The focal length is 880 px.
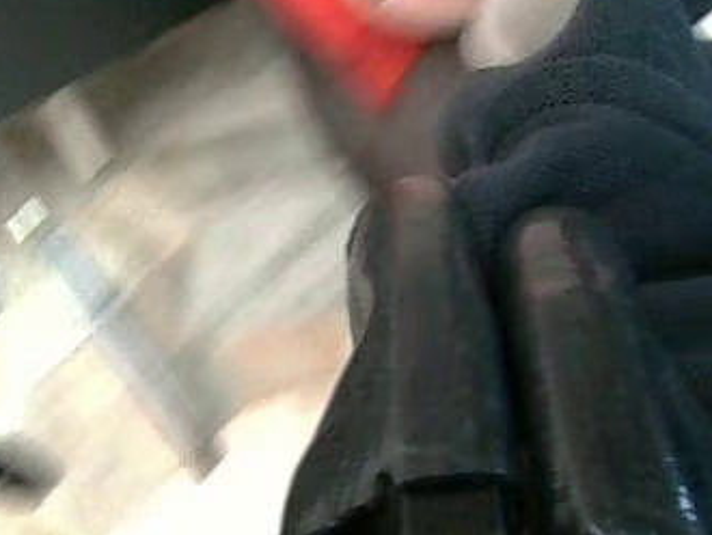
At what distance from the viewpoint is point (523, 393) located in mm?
64

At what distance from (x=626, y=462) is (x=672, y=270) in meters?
0.04

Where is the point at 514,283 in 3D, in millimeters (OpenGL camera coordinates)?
(14, -1, -74)

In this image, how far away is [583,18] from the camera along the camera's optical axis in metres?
0.11

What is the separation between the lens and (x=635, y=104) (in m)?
0.10

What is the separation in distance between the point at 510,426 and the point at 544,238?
0.89 inches

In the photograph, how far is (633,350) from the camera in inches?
2.53

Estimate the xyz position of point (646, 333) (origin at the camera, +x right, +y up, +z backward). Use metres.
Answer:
(0.023, -0.005, -0.068)

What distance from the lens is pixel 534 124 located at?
3.88 inches

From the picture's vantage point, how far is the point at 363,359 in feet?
0.22

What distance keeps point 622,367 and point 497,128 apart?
4.6 centimetres

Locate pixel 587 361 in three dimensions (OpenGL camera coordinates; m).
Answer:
(0.017, -0.007, -0.063)

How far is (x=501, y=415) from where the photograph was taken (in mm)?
60

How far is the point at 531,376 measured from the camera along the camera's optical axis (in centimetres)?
6.4

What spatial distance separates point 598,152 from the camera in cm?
9.2

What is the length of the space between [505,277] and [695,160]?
33 millimetres

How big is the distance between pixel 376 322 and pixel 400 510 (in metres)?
0.02

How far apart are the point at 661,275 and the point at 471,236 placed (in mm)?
28
